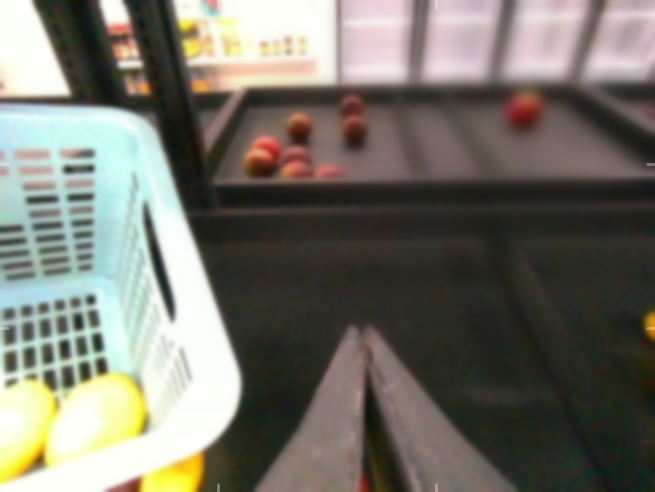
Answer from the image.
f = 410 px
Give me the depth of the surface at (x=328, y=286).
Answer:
72.4 cm
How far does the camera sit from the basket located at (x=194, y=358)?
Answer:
21.0 cm
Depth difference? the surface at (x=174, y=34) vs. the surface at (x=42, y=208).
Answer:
26.5 cm
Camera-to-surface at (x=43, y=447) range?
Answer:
30.2 cm
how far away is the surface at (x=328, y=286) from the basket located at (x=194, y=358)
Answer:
51.9 cm
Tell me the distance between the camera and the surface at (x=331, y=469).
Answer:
5.9 cm
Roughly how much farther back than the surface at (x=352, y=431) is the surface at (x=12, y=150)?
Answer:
22.7 cm
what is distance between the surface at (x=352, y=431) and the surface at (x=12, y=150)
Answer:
34.1 cm
